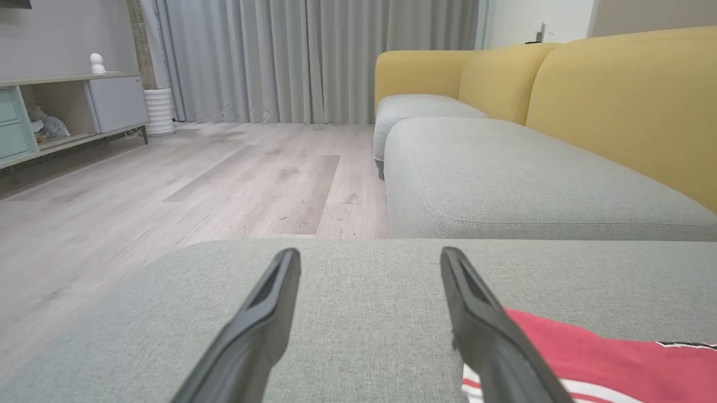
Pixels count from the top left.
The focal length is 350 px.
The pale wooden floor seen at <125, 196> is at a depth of 163 cm.
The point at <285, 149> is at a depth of 254 cm.
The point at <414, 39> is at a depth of 342 cm.
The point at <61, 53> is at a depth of 226 cm.
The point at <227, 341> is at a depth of 7 cm.
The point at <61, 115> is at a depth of 214 cm.
